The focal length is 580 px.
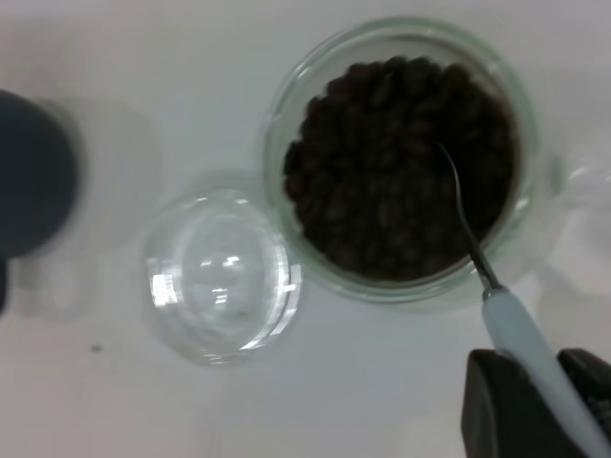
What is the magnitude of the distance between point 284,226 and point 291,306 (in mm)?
82

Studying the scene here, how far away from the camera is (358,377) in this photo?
260 mm

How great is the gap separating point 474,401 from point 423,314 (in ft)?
0.433

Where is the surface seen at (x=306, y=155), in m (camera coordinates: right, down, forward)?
(0.002, -0.028, 0.202)

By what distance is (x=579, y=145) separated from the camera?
9.05 inches

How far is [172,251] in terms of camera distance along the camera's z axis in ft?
0.988

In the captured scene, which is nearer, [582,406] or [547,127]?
[582,406]

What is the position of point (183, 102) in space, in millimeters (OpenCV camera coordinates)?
(-61, -69, 305)

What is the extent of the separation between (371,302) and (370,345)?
0.062 ft

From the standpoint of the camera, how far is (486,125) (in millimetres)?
180

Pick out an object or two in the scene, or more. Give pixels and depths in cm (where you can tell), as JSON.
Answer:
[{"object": "beans", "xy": [396, 167], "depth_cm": 19.1}, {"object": "blue spoon", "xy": [520, 348]}]

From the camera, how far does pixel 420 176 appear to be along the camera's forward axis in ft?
0.616

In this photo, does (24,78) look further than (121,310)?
Yes

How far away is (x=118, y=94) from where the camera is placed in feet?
1.052

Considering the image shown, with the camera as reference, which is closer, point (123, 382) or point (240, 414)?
point (240, 414)

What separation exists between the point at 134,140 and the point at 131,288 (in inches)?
3.14

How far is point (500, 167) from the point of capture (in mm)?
175

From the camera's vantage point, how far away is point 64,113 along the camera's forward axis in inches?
13.17
